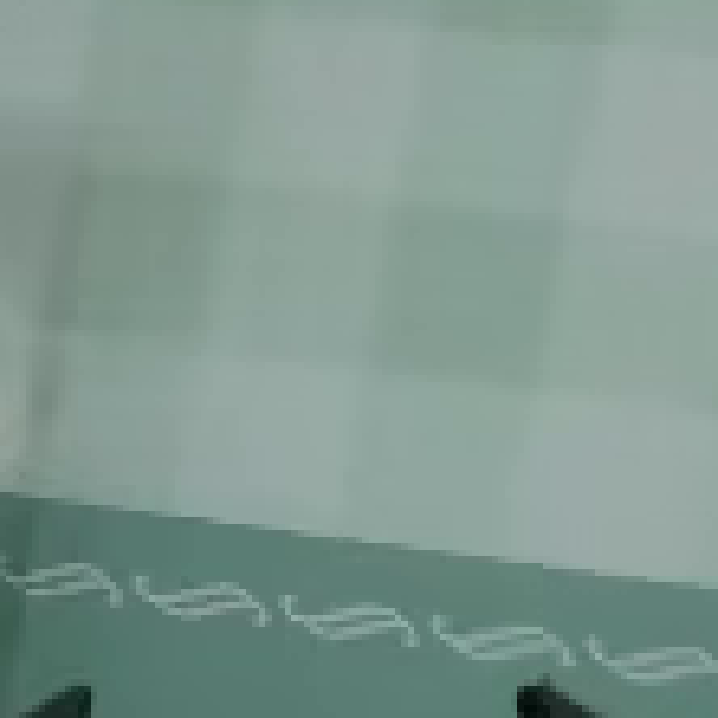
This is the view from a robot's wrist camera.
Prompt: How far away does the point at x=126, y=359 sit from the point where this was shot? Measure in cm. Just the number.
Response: 34

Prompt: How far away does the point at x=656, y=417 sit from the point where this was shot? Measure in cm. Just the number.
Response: 33

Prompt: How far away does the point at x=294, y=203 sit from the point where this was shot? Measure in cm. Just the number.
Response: 34

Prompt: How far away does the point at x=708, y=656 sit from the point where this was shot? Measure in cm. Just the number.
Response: 33

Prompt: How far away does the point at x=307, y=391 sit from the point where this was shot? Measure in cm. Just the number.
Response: 34

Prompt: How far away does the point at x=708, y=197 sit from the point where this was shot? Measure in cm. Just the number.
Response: 33

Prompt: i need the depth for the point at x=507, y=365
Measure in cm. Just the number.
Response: 33

